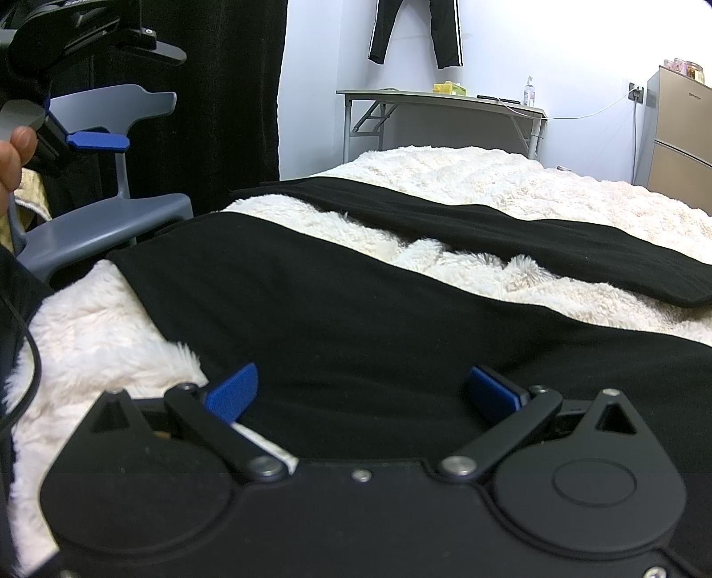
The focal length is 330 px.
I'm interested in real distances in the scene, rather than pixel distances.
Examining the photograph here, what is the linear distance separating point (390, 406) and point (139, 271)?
17.2 centimetres

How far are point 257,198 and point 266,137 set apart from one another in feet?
5.095

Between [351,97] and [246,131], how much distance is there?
571mm

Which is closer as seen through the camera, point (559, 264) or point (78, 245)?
point (559, 264)

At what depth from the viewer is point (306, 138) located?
1979 millimetres

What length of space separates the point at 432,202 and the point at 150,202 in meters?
0.567

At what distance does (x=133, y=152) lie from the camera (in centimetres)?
101.8

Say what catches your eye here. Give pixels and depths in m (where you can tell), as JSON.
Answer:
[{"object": "cream fleece blanket", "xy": [512, 178]}, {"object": "folding table", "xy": [441, 100], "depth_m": 1.276}, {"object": "grey chair", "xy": [111, 222], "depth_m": 0.455}, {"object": "cabinet", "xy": [677, 134]}, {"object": "dark garment", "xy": [356, 311], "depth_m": 0.174}]

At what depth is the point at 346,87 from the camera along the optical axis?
75.15 inches

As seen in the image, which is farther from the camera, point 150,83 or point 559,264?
point 150,83

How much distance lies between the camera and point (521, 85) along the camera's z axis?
1318 millimetres

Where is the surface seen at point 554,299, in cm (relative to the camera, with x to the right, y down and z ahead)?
(11.9, 0.4, 17.9)

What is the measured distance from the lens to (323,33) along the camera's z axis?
1.682 meters

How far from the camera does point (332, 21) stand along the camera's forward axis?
5.497 feet

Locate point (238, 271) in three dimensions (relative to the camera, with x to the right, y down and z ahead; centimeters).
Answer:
(-7.4, -1.3, 19.3)

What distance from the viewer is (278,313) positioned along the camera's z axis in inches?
6.73

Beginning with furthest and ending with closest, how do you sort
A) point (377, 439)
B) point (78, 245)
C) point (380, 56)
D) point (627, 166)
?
point (380, 56) → point (627, 166) → point (78, 245) → point (377, 439)

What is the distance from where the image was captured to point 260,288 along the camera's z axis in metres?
0.183
